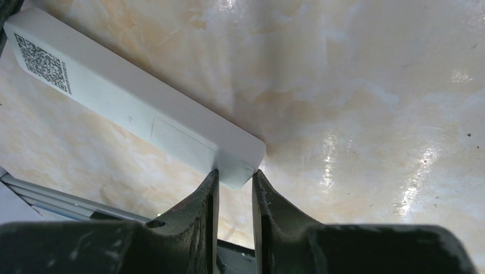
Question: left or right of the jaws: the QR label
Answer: left

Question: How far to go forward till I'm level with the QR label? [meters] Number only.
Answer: 0.036

